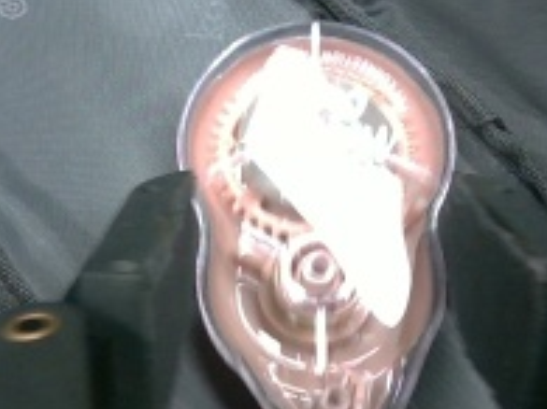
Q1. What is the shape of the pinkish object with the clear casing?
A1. It is broad and rounded at the top and has a narrower waist below.

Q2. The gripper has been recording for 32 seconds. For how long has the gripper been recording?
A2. The gripper has been recording for 32 seconds.

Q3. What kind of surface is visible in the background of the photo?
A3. Dark grey fabric

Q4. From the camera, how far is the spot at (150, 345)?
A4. 0.069 meters

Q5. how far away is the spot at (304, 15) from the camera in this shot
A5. 0.139 meters

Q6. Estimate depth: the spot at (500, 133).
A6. 0.128 meters

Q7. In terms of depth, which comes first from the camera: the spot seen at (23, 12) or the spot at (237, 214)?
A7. the spot at (237, 214)

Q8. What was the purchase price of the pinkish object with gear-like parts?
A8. The purchase price cannot be determined from the photo.

